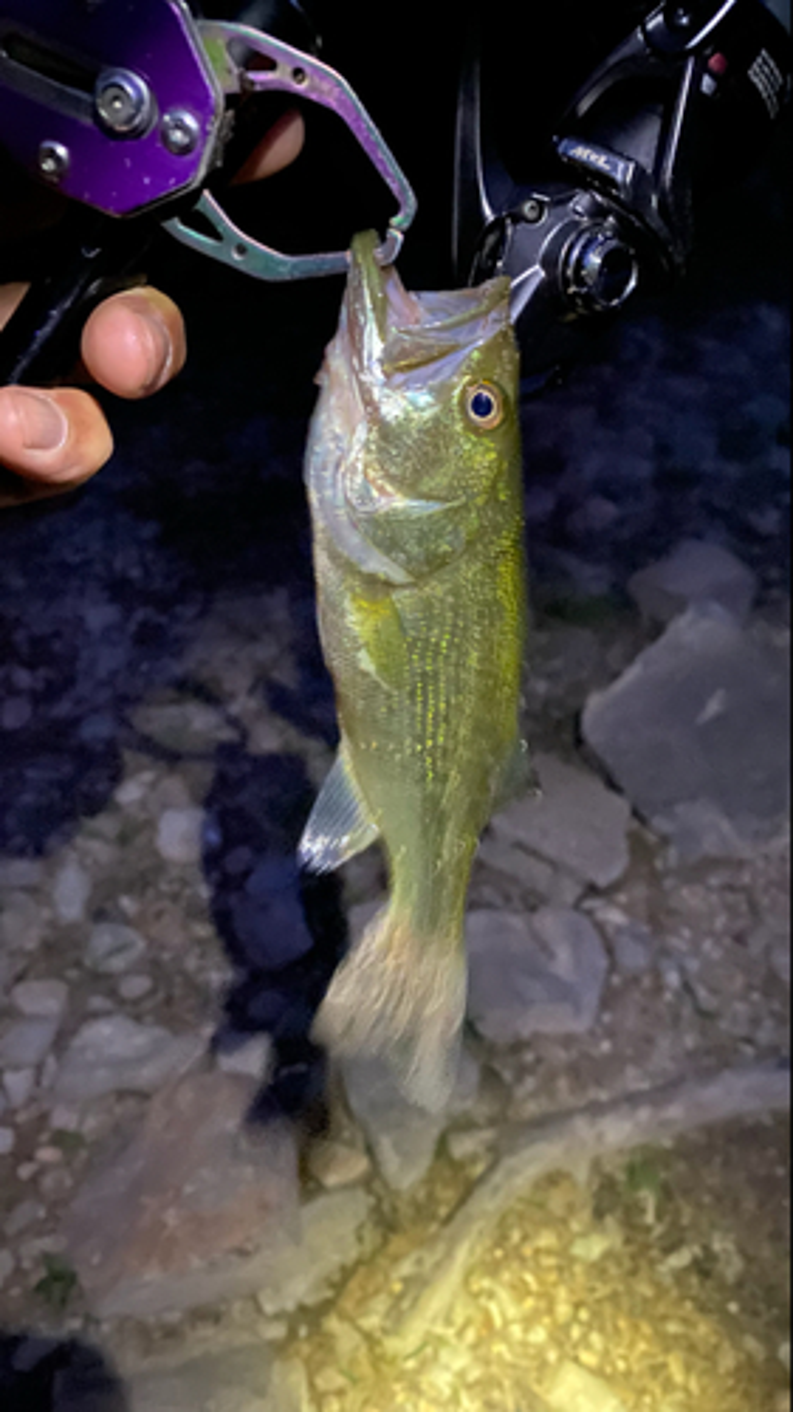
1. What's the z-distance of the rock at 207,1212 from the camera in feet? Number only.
3.4
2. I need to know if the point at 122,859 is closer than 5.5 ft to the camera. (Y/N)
Y
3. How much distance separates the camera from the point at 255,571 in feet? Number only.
4.3
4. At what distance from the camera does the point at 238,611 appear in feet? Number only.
4.3
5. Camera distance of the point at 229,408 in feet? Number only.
4.5
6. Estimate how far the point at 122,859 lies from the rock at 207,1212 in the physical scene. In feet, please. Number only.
0.8
